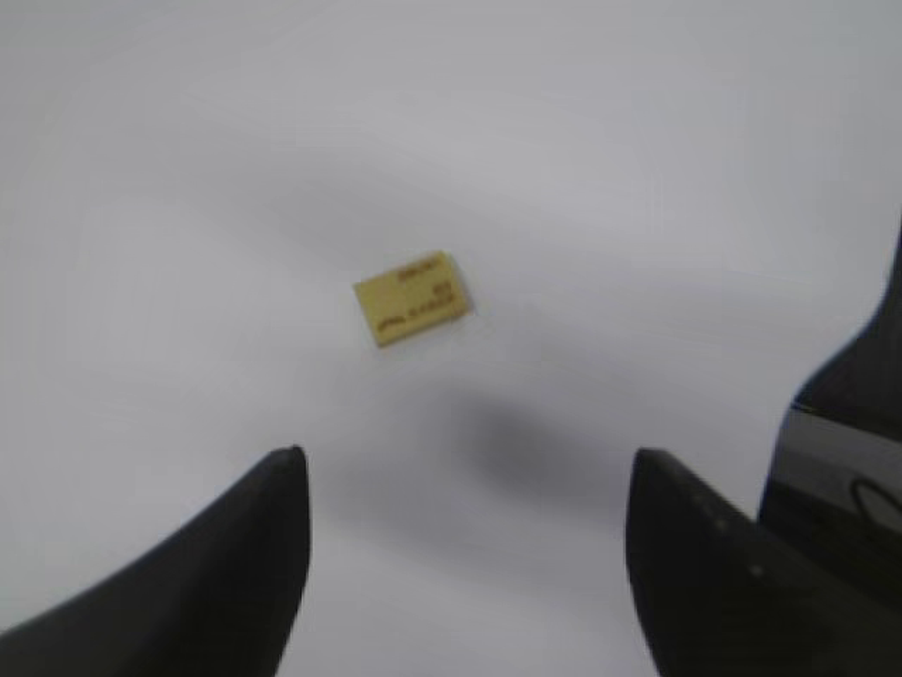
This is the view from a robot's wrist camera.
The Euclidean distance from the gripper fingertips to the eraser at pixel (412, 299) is 0.11 metres.
